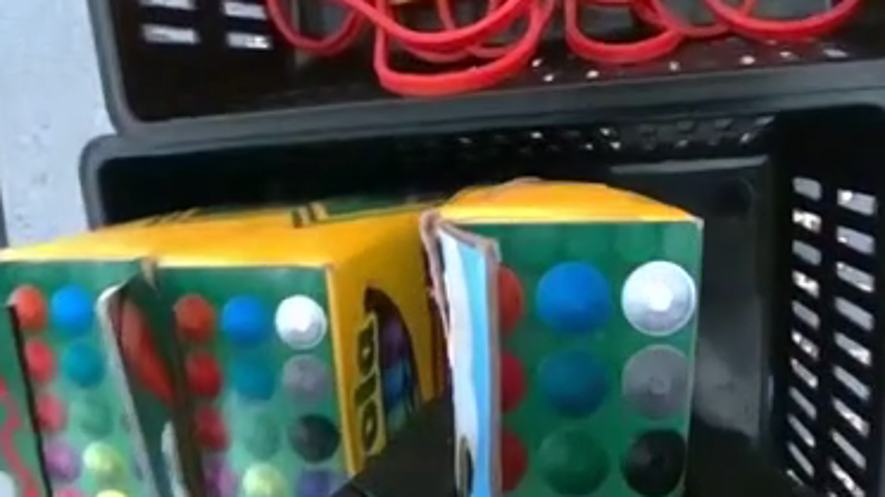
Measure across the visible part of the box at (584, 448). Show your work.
Real span ≈ 2.2 cm
Opposite edges: (462, 448), (686, 448)
Apparent span = 686 - 462 = 224 px
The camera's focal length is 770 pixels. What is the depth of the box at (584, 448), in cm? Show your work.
Distance from the camera = focal length * real span / apparent span = 770 * 2.2 / 224 = 7.6 cm
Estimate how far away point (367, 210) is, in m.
0.140
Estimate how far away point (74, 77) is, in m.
1.299
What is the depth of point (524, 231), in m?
0.075
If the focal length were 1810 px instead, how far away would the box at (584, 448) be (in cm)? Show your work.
Distance from the camera = focal length * real span / apparent span = 1810 * 2.2 / 224 = 17.8 cm
